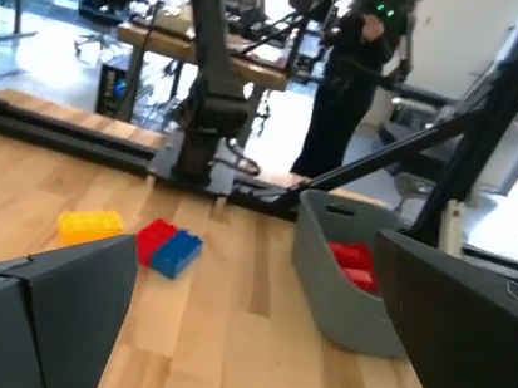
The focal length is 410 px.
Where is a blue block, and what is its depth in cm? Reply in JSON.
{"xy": [181, 250], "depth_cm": 44.0}
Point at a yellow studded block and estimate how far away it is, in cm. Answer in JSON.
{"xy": [83, 226], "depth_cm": 43.1}
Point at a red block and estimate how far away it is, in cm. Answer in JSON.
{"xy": [153, 236], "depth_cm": 44.4}
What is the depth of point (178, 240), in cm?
45.2
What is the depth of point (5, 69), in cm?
320.4
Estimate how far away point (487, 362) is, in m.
0.067
